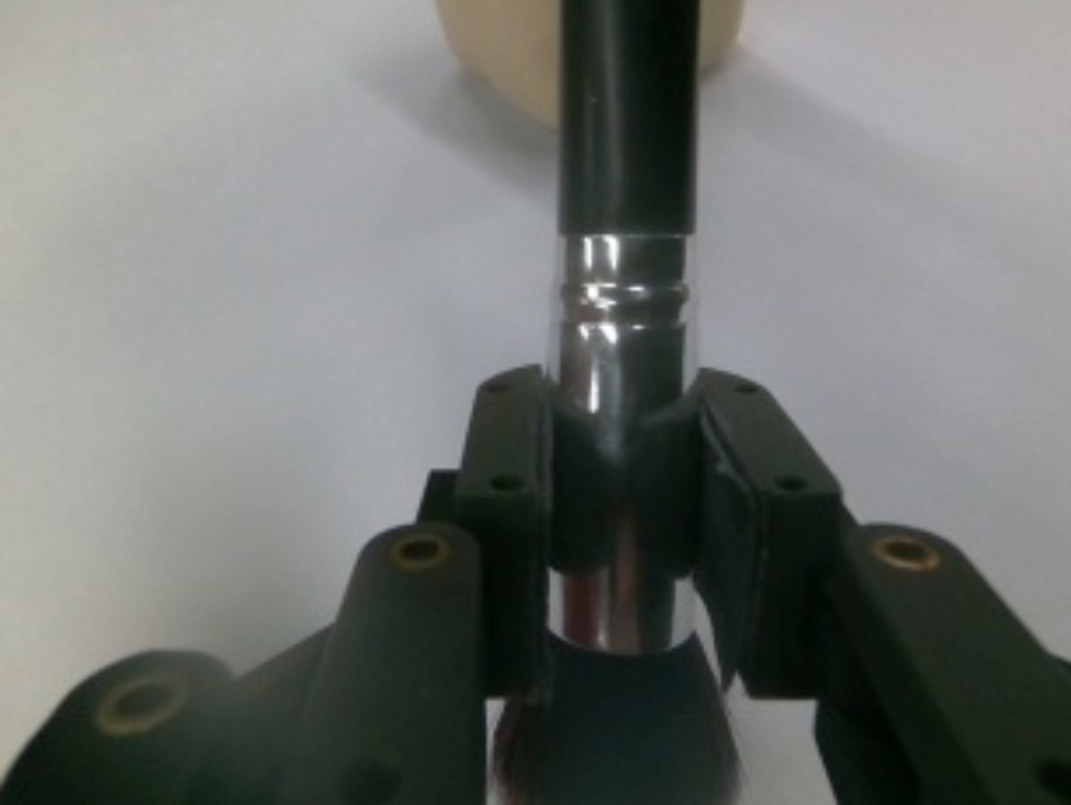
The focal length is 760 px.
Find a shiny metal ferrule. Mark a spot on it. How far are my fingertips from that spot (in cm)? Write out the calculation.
Where the fingertips would meet: at (608, 428), depth ≈ 11.2 cm
Shiny metal ferrule: at (624, 323), depth ≈ 7.3 cm
Forward = object depth − fingertip depth = 7.3 − 11.2 = -3.9 cm
Right of the fingertips ≈ -0.2 cm
Down from the fingertips ≈ -1.2 cm
Distance = √(forward² + right² + down²) = √((-3.9)² + (-0.2)² + (-1.2)²) = 4.1 cm
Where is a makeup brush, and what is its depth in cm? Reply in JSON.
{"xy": [614, 736], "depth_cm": 7.6}
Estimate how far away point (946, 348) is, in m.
0.19
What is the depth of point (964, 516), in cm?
16.8
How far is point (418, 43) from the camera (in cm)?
28.3
